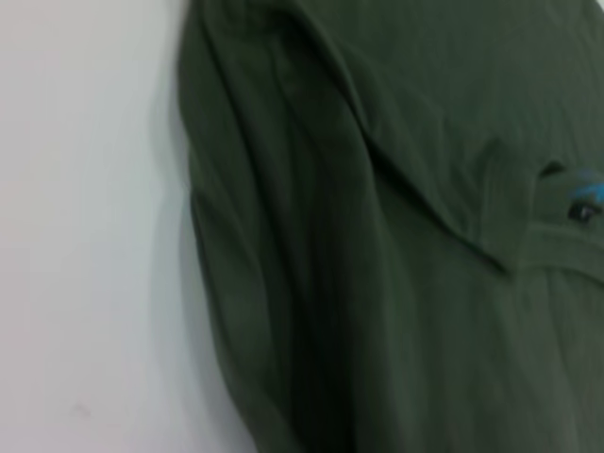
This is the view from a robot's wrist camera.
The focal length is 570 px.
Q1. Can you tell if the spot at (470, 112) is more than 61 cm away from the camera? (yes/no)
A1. No.

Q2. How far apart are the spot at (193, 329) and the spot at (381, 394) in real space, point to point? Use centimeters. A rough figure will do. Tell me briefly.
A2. The distance is about 7 cm.

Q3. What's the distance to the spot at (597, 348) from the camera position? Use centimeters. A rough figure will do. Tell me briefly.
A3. Depth: 33 cm.

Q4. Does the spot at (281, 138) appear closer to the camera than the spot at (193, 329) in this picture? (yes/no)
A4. No.

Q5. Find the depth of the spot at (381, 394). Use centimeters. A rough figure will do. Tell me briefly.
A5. Its depth is about 21 cm.

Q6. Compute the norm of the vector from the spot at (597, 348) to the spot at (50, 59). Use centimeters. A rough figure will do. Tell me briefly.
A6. Around 31 cm.

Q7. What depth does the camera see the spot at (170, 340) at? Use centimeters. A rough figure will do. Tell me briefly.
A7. About 18 cm from the camera.

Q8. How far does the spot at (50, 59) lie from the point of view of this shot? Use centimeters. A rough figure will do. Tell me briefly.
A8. That's 19 cm.

